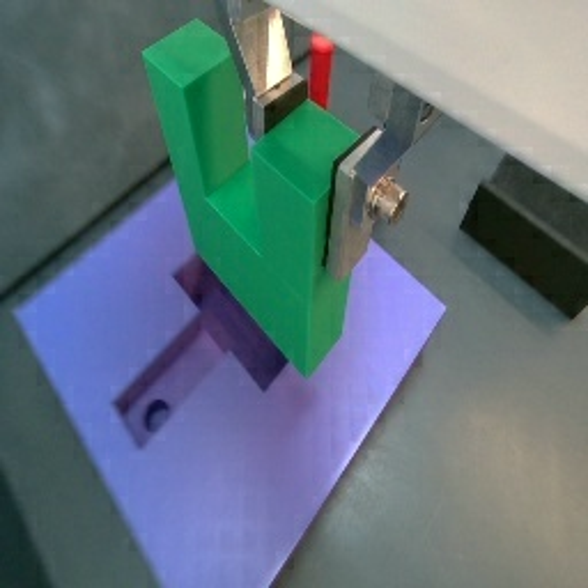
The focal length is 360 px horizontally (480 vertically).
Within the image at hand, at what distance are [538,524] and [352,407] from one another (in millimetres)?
157

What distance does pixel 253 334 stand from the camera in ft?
0.965

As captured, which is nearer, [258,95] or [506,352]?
[258,95]

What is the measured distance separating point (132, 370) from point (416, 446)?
218mm

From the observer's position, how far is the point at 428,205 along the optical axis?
0.387 metres

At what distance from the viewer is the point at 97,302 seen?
270mm

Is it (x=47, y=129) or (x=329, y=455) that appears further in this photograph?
(x=47, y=129)

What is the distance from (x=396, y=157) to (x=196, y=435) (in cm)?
18.1

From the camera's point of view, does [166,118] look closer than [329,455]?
Yes

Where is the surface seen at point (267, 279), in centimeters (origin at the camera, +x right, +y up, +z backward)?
(-0.9, 0.6, -17.1)

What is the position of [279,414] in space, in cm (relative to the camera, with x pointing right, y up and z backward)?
(-0.5, -5.8, -23.6)

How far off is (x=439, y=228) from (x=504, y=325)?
95 mm

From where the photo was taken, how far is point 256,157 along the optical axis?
0.425 ft

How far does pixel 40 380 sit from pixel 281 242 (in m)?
0.267

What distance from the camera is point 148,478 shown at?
21.9 cm

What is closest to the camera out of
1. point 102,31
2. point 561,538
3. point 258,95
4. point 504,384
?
point 258,95

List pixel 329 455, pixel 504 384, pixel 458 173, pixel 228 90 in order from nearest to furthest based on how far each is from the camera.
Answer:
pixel 228 90 < pixel 329 455 < pixel 504 384 < pixel 458 173

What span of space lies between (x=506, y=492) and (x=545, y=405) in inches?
2.81

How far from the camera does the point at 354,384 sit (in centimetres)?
24.5

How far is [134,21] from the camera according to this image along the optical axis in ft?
1.211

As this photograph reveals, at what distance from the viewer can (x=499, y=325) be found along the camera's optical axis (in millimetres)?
327

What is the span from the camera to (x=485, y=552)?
0.824ft

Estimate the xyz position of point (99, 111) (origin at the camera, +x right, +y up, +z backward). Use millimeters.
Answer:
(-189, 141, -361)
